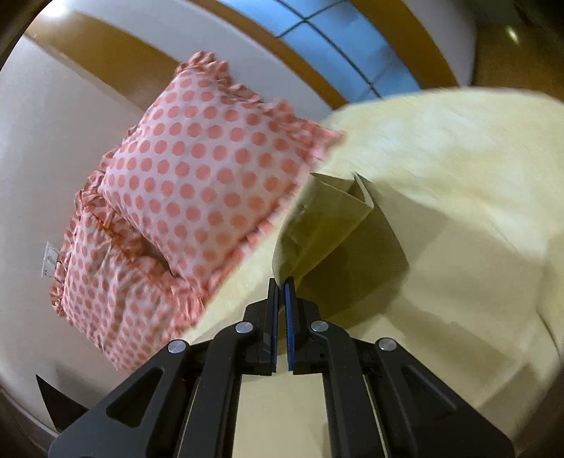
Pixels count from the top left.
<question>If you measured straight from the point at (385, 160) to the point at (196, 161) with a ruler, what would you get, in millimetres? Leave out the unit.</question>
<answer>303</answer>
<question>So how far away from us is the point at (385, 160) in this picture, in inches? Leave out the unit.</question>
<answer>8.9</answer>
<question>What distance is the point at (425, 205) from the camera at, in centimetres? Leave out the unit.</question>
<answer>15.4</answer>
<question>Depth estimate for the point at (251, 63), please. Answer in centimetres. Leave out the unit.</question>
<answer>46.7</answer>
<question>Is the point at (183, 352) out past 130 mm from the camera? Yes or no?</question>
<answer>No.</answer>
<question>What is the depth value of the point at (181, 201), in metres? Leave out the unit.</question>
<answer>0.360</answer>
